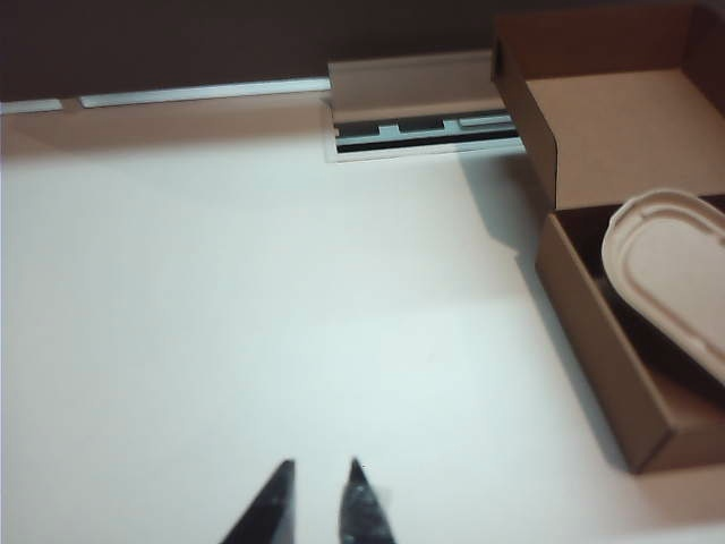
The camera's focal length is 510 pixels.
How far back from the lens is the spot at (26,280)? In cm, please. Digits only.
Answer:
44.7
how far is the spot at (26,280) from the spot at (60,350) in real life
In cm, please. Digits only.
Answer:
9.6
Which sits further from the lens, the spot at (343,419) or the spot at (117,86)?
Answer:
spot at (117,86)
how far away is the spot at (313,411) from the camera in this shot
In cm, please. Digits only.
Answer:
35.5
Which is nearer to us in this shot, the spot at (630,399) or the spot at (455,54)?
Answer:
spot at (630,399)
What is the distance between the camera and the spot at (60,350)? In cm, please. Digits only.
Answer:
39.6
